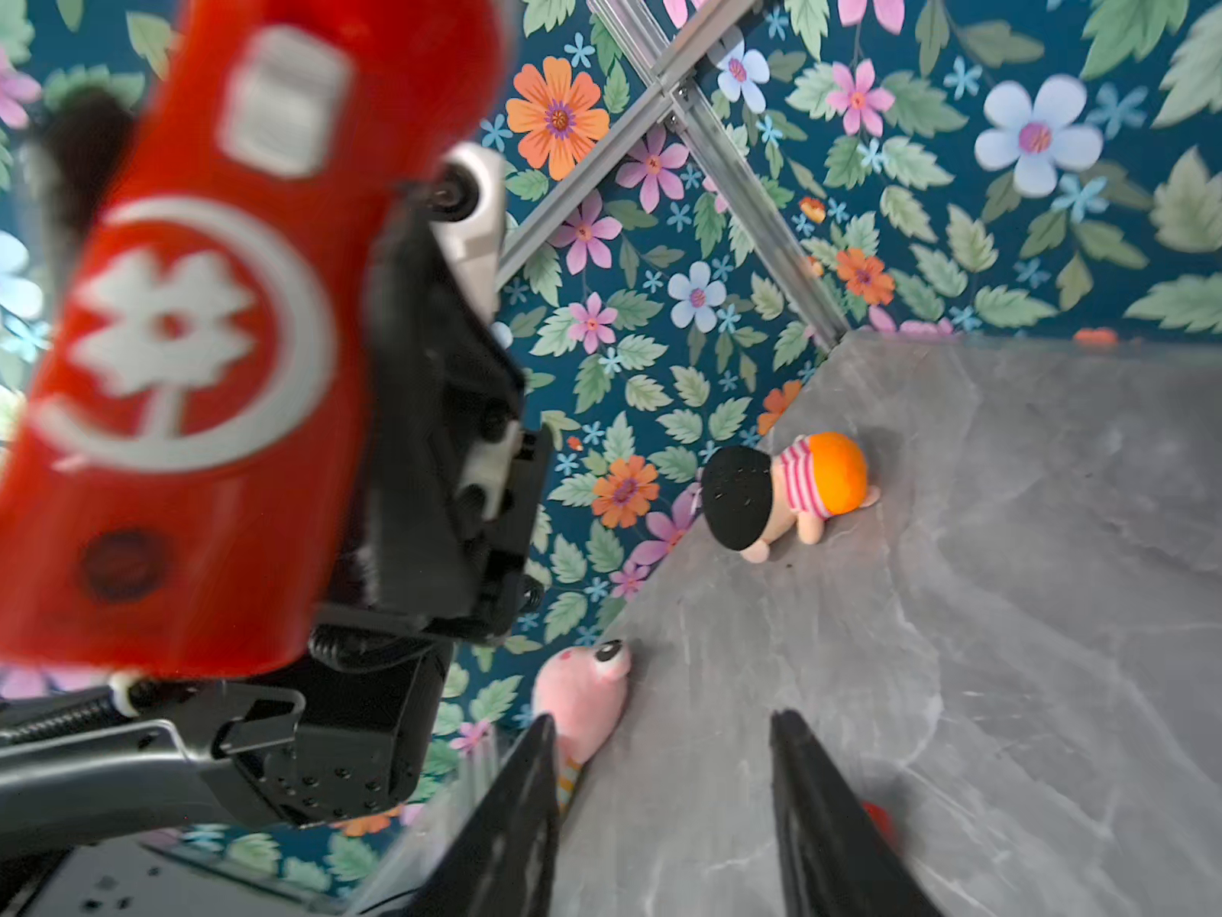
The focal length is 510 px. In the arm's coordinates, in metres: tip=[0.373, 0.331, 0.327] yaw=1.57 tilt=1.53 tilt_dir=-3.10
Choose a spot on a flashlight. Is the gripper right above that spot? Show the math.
Flashlight: pixel (197, 356)
Going straight down, the gripper lands at: (654, 739)
Error right in the picture: about -0.002 m
Error up in the picture: about 0.002 m
Picture right, in the arm's axes = (cos(yaw), sin(yaw)) = (cos(1.57), sin(1.57)) = (0.001, 1.000)
Picture up, in the arm's axes = (-sin(yaw), cos(yaw)) = (-1.000, 0.001)
Move = error right * picture right + error up * picture up = -0.002 * (0.001, 1.000) + 0.002 * (-1.000, 0.001) = (-0.002, -0.002) m
New position = tip + move = (0.373, 0.331) + (-0.002, -0.002) = (0.371, 0.329) m
Length of the move = sqrt((-0.002)^2 + (-0.002)^2) = 0.003 m
Lined up (within 0.02 m)? 0.003 < 0.02, so yes
